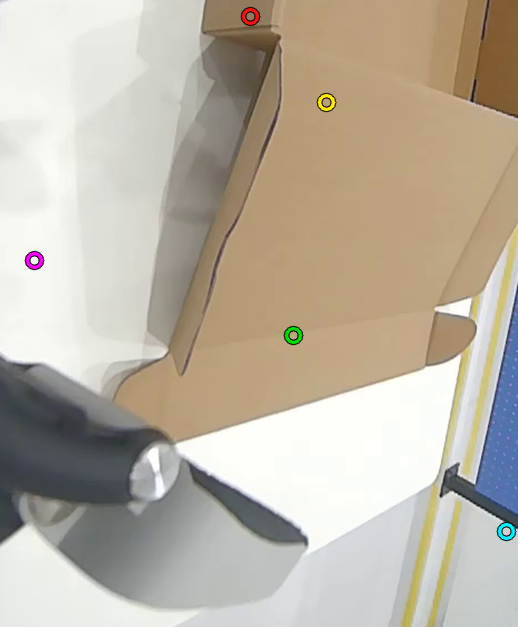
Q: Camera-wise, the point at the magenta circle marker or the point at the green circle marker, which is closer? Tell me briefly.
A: The point at the magenta circle marker is the nearer one.
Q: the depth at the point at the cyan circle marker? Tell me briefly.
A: I'd say 2589 mm.
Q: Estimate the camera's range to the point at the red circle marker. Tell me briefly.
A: The point at the red circle marker sits about 258 mm away.
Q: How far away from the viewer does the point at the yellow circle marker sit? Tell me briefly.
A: Depth: 290 mm.
